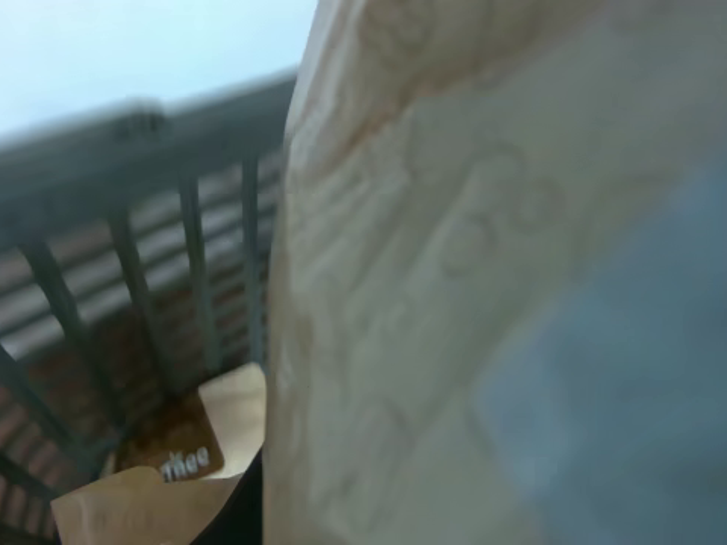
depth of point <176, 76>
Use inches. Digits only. 12.6
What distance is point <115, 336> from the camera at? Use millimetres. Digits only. 256
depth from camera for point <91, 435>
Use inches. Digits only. 11.3
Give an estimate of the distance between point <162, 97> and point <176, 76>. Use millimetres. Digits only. 17
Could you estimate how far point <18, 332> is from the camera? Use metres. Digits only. 0.210
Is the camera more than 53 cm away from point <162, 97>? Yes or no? no
